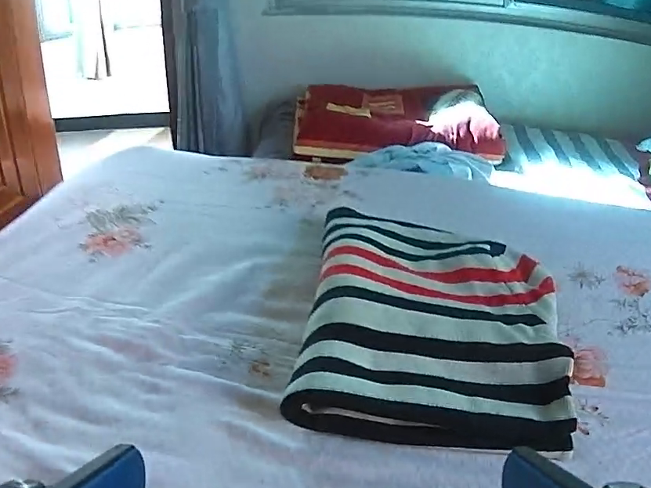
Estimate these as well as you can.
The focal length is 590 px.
Hey, can you tell me if the folded knit garment at (431, 344) is narrower than 90 millimetres? Yes or no? No.
Does the folded knit garment at (431, 344) need to be pushed right or left to be horizontally centred in the photo? left
